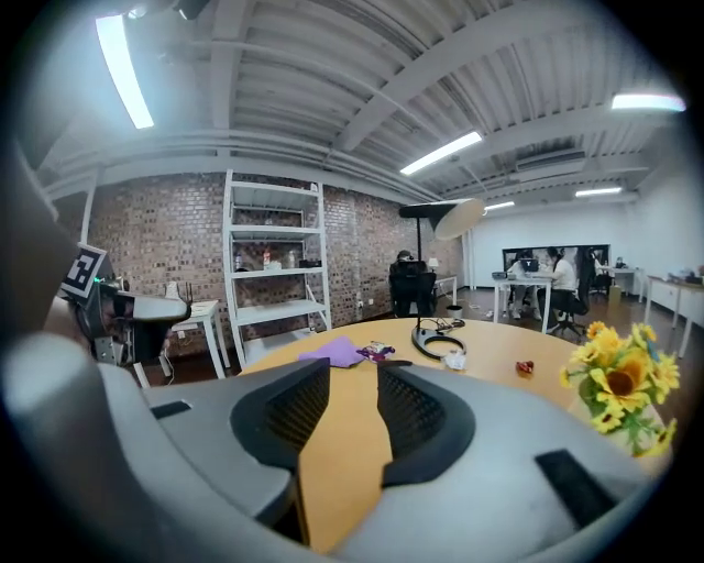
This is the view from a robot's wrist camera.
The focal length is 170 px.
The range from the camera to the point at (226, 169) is 168.9 centimetres.
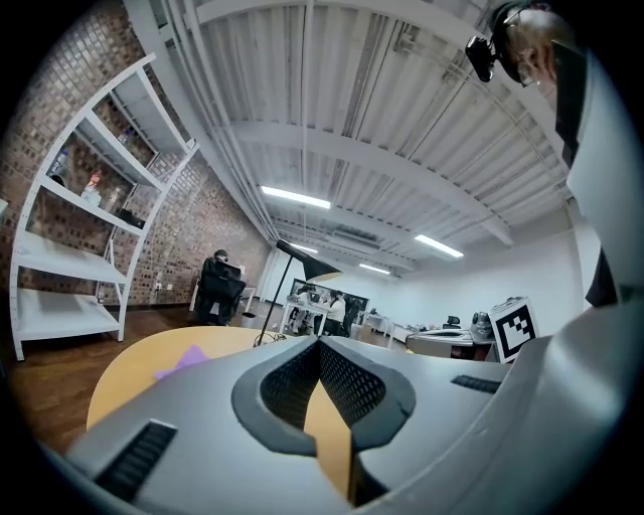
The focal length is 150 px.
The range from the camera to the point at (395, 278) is 571.7 centimetres.
